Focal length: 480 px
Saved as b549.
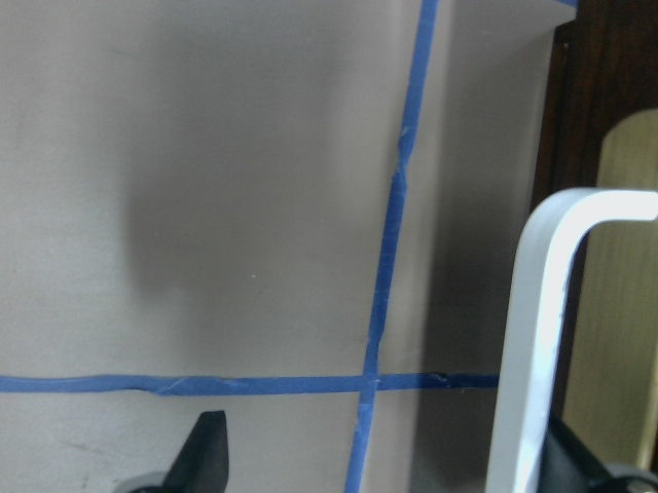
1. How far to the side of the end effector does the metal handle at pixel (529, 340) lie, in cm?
5.0 centimetres right
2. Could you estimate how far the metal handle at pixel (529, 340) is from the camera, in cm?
about 15.1 centimetres
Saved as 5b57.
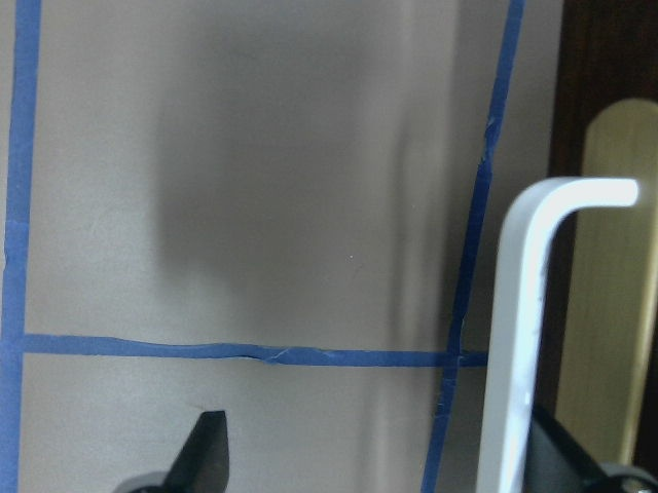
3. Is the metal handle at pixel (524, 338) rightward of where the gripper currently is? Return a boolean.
true
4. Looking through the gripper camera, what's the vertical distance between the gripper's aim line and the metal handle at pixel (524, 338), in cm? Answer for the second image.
2.8 centimetres up
